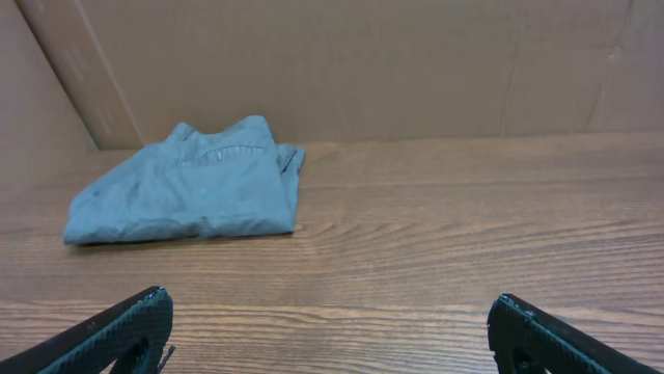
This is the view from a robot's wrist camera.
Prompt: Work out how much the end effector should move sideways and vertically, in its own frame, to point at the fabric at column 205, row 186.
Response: 6.5 in to the left, 4.7 in down

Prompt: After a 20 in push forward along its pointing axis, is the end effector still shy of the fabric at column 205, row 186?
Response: No

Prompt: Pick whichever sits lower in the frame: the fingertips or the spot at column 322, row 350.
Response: The spot at column 322, row 350

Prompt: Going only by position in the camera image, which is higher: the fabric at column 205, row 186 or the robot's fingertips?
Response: The fabric at column 205, row 186

